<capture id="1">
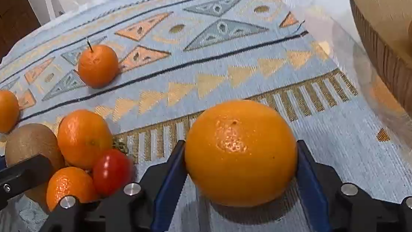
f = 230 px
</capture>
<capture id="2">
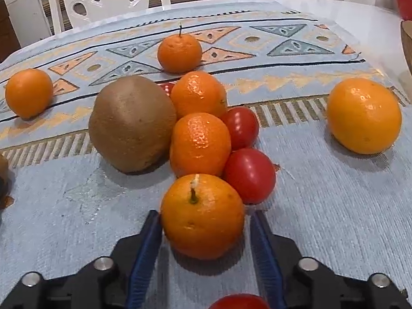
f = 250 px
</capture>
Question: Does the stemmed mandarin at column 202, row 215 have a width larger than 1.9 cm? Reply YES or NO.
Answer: YES

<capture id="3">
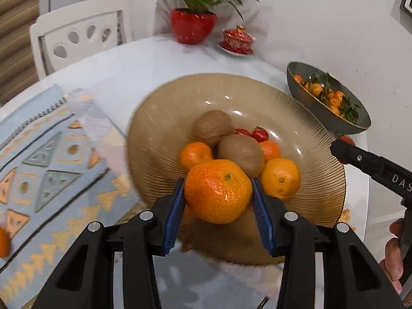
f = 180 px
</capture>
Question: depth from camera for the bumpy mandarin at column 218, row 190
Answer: roughly 9.9 cm

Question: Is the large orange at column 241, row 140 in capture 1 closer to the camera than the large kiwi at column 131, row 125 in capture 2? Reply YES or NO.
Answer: YES

